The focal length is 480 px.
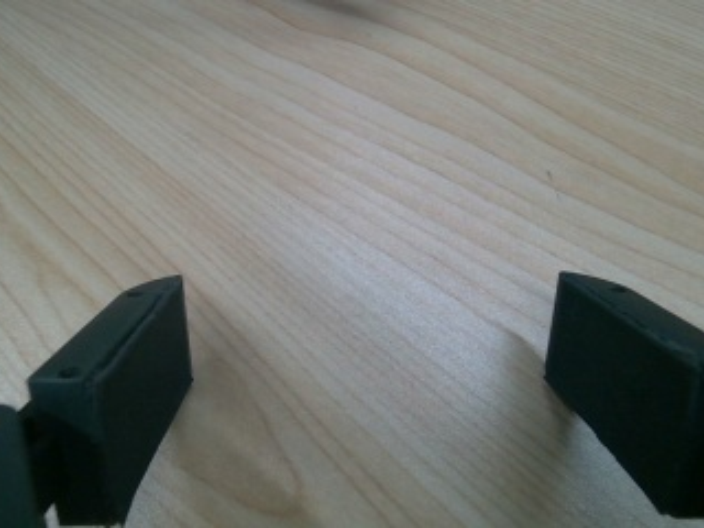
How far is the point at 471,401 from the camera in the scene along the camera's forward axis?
0.100m

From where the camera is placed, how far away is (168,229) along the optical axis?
0.118 meters

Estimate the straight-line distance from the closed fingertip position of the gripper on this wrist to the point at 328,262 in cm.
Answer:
1.1

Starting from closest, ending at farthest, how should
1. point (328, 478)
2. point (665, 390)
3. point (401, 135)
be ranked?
1. point (665, 390)
2. point (328, 478)
3. point (401, 135)

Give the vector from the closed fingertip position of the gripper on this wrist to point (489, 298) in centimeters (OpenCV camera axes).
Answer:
(2.9, 0.1, 0.0)

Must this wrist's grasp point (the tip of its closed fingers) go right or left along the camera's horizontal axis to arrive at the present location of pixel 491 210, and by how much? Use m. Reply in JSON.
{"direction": "right", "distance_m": 0.033}

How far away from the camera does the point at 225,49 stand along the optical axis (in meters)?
0.154

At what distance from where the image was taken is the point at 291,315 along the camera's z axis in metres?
0.107

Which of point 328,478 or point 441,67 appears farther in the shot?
point 441,67

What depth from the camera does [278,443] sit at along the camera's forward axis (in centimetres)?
9.4

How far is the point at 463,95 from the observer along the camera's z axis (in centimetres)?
14.7

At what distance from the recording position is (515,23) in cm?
16.6

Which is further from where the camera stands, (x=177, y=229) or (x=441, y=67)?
(x=441, y=67)

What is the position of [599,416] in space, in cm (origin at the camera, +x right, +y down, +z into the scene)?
(3.9, 2.4, 7.7)

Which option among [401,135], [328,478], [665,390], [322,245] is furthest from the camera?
[401,135]

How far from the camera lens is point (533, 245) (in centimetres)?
12.1

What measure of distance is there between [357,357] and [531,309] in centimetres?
4.2

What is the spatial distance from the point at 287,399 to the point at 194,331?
0.027m

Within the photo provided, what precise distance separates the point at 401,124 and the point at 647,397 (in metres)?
0.097

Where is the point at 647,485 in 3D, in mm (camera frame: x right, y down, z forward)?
(41, 31, 68)

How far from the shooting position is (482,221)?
12.4cm

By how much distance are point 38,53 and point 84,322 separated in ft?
0.336

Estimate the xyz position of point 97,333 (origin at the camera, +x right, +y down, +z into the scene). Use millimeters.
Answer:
(-36, 10, 66)

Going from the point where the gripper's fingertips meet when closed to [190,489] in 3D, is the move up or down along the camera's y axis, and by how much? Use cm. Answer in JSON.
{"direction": "down", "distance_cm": 3.6}

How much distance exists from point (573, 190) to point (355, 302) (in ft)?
0.224

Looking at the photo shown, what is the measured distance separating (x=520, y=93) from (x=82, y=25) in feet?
0.481

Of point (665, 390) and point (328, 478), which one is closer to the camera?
point (665, 390)
